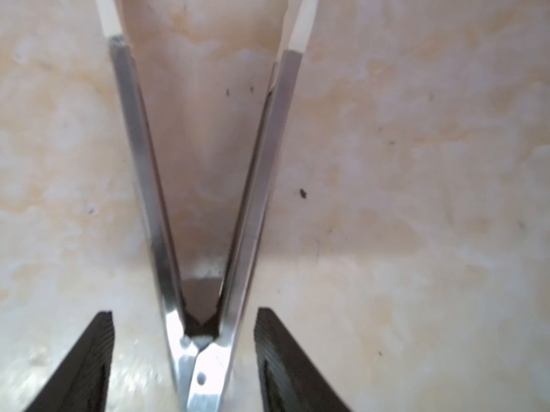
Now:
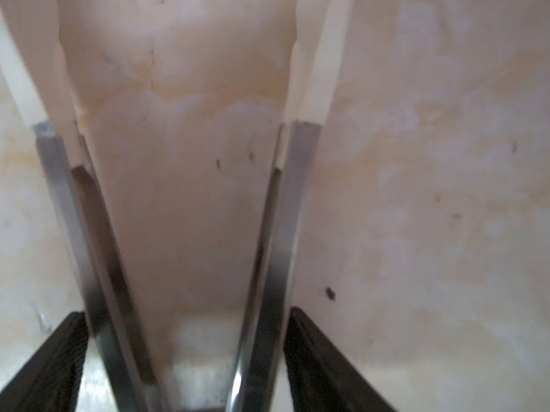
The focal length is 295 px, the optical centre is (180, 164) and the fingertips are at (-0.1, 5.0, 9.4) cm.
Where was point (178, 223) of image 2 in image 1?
[196, 134]
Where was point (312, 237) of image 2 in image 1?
[291, 151]
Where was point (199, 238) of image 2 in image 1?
[210, 146]
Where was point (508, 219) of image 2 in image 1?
[426, 148]
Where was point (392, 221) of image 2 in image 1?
[348, 143]
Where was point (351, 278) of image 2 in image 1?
[317, 183]
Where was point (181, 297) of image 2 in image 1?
[194, 190]
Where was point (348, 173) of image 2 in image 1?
[318, 107]
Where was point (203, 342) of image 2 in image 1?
[208, 225]
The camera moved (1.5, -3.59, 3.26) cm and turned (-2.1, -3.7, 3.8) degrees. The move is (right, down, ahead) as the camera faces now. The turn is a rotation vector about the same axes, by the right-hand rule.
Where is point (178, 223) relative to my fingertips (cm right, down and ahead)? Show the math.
In image 1: (196, 134)
Lens distortion: small
With the camera's turn undone = (196, 134) rotated by (2.1, 3.7, -3.8) degrees = (213, 121)
Shift in y = 121 - 223 = -102 px
Pixels from centre = 121 - 164 = -43 px
Depth = (focal length × move down - pixels from centre × move ahead) / shift = (295 × (-3.59) - (-43) × 3.26) / (-102) = (-1059.05 - (-140.18)) / (-102) = -918.87 / (-102) = 9.0 cm
Right of the camera = (x - centre x) × depth / focal length = (178 - 180) × 9.0 / 295 = -0.1 cm
Down from the camera = (y - centre y) × depth / focal length = (223 - 164) × 9.0 / 295 = 1.8 cm
From the fingertips = (right, down, depth) - fingertips = (-0.1, 1.8, 9.0) - (-0.1, 5.0, 9.4) = (0.0, -3.2, -0.4) cm
If I closed now, would that point be between the fingertips? no
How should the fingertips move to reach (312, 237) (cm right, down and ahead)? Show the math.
In image 1: (291, 151)
Lens distortion: small
With the camera's turn undone = (291, 151) rotated by (2.1, 3.7, -3.8) degrees = (312, 131)
Shift in y = 131 - 237 = -106 px
Pixels from centre = 131 - 164 = -33 px
Depth = (focal length × move down - pixels from centre × move ahead) / shift = (295 × (-3.59) - (-33) × 3.26) / (-106) = (-1059.05 - (-107.58)) / (-106) = -951.47 / (-106) = 9.0 cm
Right of the camera = (x - centre x) × depth / focal length = (312 - 180) × 9.0 / 295 = 4.0 cm
Down from the camera = (y - centre y) × depth / focal length = (237 - 164) × 9.0 / 295 = 2.2 cm
From the fingertips = (right, down, depth) - fingertips = (4.0, 2.2, 9.0) - (-0.1, 5.0, 9.4) = (4.1, -2.8, -0.4) cm
If I closed now, would that point be between the fingertips? no
